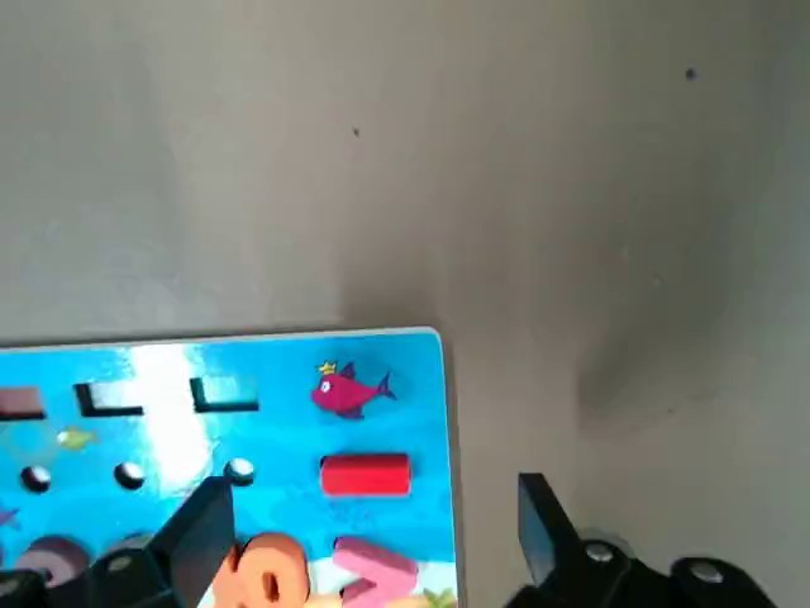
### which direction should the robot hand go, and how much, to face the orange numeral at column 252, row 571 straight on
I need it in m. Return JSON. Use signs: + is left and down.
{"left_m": 0.053, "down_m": 0.055}

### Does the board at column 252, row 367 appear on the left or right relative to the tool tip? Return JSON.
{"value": "left"}

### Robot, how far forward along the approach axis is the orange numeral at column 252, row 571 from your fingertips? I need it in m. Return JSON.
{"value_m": 0.032}

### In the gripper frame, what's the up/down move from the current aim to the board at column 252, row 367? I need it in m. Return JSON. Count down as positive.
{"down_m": -0.029}

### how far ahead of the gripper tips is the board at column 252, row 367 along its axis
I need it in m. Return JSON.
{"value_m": 0.027}

